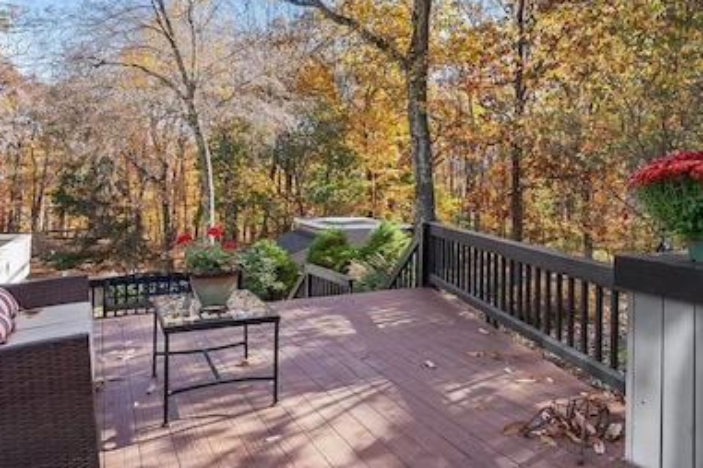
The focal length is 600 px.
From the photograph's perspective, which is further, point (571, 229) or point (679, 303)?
point (571, 229)

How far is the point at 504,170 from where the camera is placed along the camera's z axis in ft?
33.4

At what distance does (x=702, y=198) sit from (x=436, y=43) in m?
7.15

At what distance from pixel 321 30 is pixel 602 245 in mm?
6349

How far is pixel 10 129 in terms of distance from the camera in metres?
15.8

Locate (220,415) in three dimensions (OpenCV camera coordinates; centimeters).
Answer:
(-69, 97, 342)

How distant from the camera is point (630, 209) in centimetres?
679

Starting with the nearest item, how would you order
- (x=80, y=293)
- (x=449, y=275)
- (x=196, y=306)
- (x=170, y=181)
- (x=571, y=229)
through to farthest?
(x=196, y=306), (x=80, y=293), (x=449, y=275), (x=571, y=229), (x=170, y=181)

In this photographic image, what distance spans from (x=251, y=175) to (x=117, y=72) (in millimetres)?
7342

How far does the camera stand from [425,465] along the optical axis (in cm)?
272

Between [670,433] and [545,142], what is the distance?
6.99m

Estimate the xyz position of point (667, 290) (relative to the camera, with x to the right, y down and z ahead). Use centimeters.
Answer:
(127, 23, 229)

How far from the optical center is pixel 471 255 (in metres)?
5.45

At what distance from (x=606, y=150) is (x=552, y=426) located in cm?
605

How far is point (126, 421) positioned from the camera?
134 inches

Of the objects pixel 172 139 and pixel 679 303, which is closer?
pixel 679 303

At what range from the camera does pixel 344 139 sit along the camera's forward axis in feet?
61.1

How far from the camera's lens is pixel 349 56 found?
10.1 m

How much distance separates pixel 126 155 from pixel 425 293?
13580mm

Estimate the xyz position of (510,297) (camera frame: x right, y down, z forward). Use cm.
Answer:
(126, 50, 465)

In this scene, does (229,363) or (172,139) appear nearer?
(229,363)

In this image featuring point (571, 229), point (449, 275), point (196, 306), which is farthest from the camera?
point (571, 229)

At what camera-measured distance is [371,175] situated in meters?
18.7
